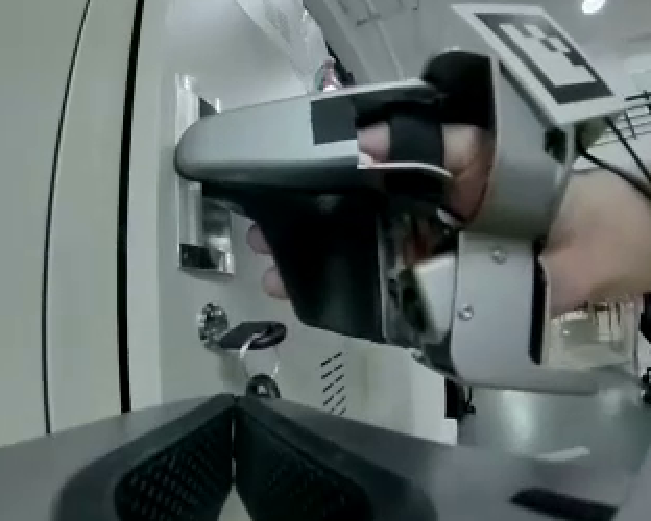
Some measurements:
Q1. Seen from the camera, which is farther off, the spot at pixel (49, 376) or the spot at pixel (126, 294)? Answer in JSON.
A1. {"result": "spot at pixel (126, 294)"}

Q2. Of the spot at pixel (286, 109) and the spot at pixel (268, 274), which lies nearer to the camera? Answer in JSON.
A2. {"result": "spot at pixel (286, 109)"}

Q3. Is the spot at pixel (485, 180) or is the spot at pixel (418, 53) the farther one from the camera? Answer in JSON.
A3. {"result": "spot at pixel (418, 53)"}

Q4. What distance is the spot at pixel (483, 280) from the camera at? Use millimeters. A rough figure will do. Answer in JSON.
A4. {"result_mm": 110}

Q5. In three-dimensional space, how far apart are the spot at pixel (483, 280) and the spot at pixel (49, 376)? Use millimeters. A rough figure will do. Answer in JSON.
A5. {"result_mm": 152}

